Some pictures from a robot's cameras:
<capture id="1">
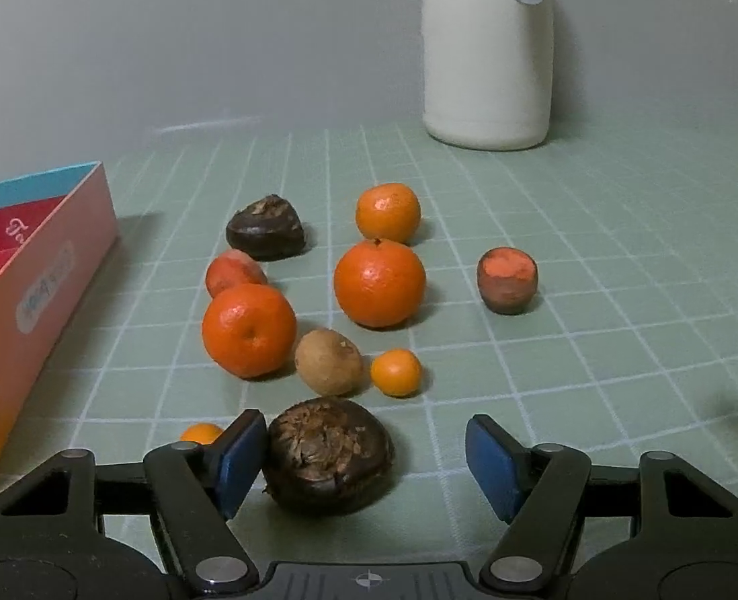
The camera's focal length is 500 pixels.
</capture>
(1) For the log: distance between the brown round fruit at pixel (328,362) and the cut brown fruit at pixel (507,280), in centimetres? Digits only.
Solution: 9.2
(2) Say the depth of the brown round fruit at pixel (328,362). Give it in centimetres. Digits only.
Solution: 18.3
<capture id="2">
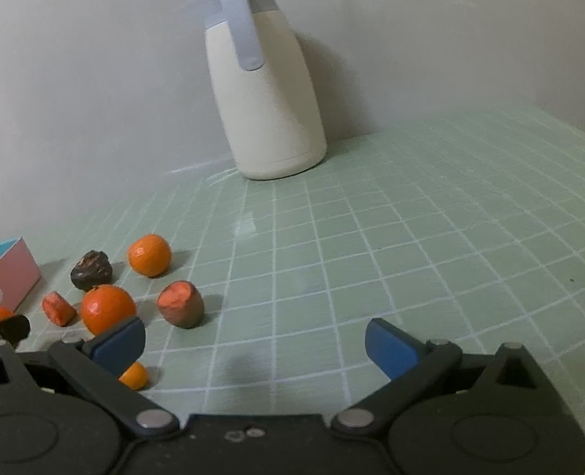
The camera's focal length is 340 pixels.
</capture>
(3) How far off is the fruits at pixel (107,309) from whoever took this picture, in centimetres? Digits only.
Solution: 20.5
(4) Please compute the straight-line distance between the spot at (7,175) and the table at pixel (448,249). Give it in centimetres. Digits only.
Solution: 78.9
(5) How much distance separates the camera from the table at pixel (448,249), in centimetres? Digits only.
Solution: 22.6
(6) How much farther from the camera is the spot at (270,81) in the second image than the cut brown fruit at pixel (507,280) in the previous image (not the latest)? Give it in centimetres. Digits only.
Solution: 13.8
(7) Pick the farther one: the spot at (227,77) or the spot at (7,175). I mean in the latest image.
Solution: spot at (7,175)
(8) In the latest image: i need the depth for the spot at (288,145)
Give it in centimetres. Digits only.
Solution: 40.1
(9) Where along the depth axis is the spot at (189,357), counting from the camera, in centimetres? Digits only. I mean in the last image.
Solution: 19.2
